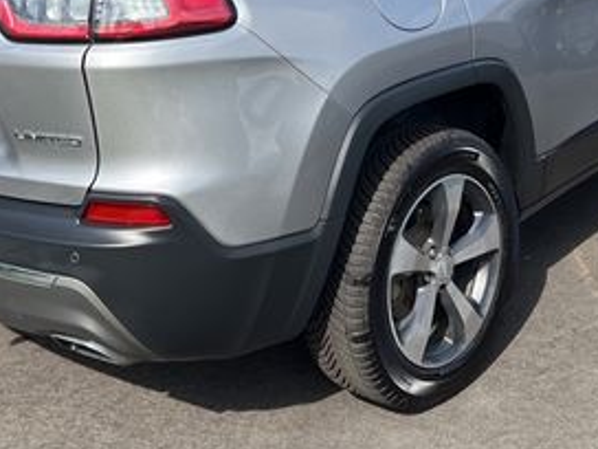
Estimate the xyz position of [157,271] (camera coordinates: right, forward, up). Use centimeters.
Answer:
(-32, 278, -11)

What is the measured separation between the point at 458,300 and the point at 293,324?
63 cm

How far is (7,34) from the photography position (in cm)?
277

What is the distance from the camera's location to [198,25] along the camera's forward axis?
2681 mm

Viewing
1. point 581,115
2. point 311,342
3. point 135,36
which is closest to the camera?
point 135,36

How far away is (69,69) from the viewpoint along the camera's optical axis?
2.68m

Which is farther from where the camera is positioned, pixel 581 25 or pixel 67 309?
pixel 581 25

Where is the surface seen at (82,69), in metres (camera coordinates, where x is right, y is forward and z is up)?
(-0.48, 2.67, 0.35)

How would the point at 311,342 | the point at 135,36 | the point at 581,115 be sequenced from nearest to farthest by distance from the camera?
1. the point at 135,36
2. the point at 311,342
3. the point at 581,115

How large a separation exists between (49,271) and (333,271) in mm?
727

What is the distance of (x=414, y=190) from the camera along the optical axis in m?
3.20

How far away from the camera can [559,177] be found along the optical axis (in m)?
3.90

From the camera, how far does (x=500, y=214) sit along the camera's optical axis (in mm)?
3557

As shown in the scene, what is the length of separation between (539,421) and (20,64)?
5.60ft

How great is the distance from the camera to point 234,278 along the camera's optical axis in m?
2.85

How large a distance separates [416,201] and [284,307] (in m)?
0.50

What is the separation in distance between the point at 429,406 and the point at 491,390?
0.21m

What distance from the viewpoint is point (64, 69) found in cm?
269

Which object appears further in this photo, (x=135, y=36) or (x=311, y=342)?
(x=311, y=342)

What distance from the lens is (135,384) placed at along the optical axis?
3722mm

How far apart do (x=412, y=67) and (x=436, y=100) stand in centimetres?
28

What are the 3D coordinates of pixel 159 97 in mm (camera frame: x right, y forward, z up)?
(-311, 2668, 282)
